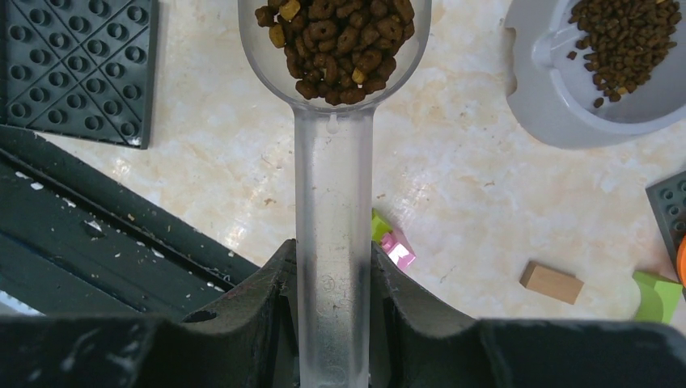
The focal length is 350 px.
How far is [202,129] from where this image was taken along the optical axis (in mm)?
315

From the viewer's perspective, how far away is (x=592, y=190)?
12.66 inches

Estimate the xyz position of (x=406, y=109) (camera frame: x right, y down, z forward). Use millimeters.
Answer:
(56, -77, 310)

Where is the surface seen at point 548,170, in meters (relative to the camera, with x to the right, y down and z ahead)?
(0.189, -0.024, 0.319)

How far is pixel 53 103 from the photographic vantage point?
0.302 metres

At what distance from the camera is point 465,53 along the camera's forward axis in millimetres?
301

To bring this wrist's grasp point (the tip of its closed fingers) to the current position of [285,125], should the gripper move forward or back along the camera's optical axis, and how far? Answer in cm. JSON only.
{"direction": "forward", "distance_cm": 16.5}

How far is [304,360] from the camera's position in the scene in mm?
115

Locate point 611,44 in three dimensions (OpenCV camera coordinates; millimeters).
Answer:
(223, -126, 286)

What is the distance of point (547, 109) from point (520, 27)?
0.069m

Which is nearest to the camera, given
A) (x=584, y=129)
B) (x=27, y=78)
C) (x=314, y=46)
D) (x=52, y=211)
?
(x=314, y=46)

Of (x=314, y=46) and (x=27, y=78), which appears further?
(x=27, y=78)

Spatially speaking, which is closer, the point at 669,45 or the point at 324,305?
the point at 324,305

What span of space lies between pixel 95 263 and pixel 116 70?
0.184 metres

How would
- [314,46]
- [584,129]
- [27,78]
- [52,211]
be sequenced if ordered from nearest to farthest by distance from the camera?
[314,46] < [584,129] < [27,78] < [52,211]

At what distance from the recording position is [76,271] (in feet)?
1.110

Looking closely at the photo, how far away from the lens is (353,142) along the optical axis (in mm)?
105

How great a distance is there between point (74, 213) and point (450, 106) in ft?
1.196

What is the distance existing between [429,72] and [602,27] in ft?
0.465

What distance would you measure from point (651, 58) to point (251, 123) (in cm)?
34.2

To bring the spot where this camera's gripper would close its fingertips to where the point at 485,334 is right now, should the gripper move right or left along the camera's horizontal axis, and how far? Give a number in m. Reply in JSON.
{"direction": "right", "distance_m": 0.018}

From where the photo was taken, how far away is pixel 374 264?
0.369 feet

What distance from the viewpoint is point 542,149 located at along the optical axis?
0.315m

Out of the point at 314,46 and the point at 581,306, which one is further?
the point at 581,306

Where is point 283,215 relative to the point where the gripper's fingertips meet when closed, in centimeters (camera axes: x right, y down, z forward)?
(-5.2, -0.3, 18.0)

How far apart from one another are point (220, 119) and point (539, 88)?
0.267 m

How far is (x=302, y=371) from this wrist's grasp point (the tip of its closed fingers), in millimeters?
51
